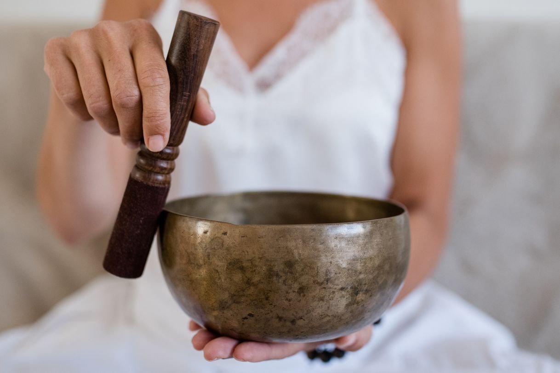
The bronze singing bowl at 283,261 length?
The overall length of the bronze singing bowl at 283,261 works out to 17.0 centimetres.
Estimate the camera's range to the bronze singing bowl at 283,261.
The z-distance from the camera to the bronze singing bowl at 283,261 is 51.7 centimetres.
